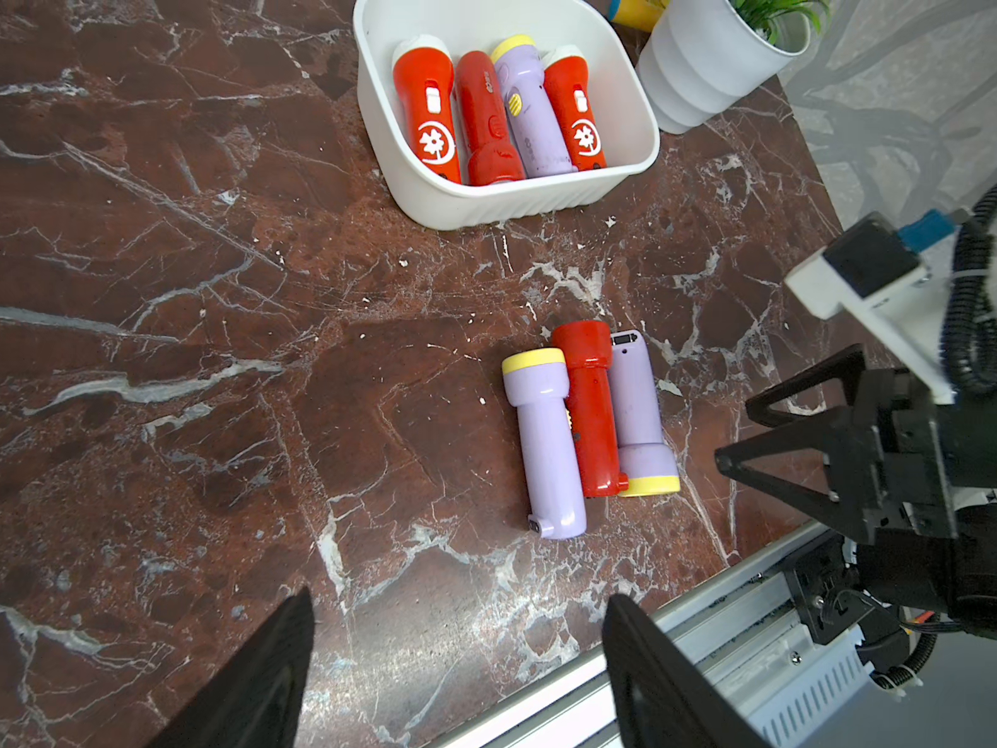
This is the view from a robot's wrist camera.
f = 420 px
Input: How far apart, point to point, are the white storage box at (x=470, y=24) and the outermost red flashlight at (x=583, y=340)? Use centimetres. No need to be exact. Digits only.
Output: 26
Input: Could you tell me the width of the lilac flashlight at (x=533, y=371)? Use centimetres. No need to be exact. Digits only.
Output: 4
Input: depth of the white storage box at (x=470, y=24)
Use centimetres. No need to be exact. Digits only.
Output: 35
